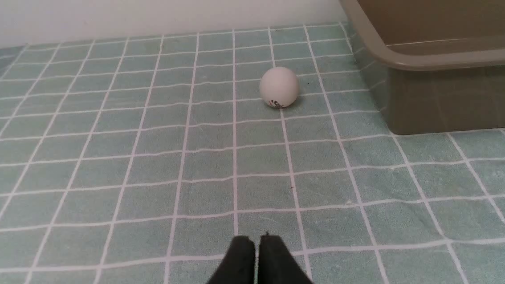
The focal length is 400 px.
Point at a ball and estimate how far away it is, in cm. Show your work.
Position in the image: (278, 87)
Endpoints: (278, 66), (280, 108)
Apparent span = √((280 − 278)² + (108 − 66)²) = 42 px
Physical span ≈ 4.0 cm
Distance from the camera = focal length × physical span / apparent span = 400 × 4.0 / 42 = 38.1 cm
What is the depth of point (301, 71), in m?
0.462
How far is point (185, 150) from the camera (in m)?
0.356
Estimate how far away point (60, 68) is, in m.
0.478
